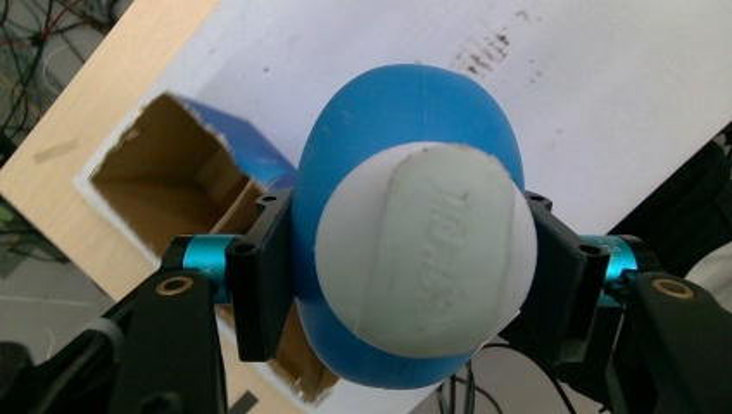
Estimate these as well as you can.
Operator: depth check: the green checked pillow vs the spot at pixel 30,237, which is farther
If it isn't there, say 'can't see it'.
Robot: can't see it
